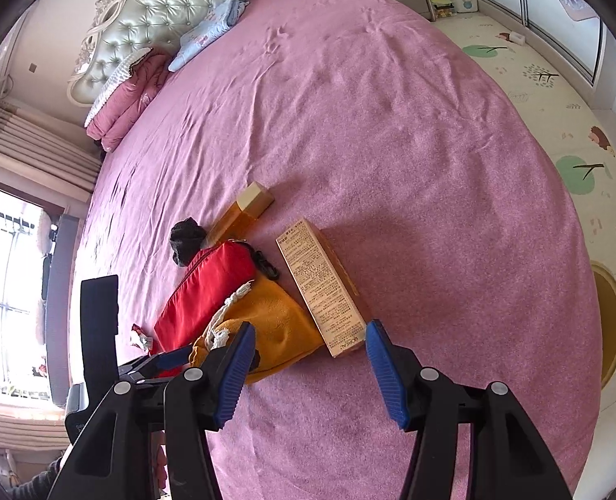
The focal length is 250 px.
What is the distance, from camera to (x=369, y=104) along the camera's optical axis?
0.919 feet

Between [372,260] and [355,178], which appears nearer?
[372,260]

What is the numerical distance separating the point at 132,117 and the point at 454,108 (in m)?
1.655

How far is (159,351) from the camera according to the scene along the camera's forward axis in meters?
0.361

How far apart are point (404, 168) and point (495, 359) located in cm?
20.2

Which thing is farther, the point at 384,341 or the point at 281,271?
the point at 281,271

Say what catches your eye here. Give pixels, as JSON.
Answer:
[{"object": "yellow bin", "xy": [610, 318]}, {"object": "tufted headboard", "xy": [147, 23]}]

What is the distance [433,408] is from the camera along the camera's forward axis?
0.198ft

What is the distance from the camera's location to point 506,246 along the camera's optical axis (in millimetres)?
172

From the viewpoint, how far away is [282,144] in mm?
335

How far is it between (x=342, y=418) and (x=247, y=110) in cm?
48.9

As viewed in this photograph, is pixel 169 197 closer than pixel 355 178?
No

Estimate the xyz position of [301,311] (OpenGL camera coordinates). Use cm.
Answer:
(-0.6, -5.5, -22.1)

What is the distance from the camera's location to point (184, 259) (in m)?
0.329

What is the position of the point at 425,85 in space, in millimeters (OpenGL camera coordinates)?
(151, 218, -251)

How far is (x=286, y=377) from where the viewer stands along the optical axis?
23.5cm

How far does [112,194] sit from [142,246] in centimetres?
65.5

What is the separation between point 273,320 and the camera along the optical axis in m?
0.215
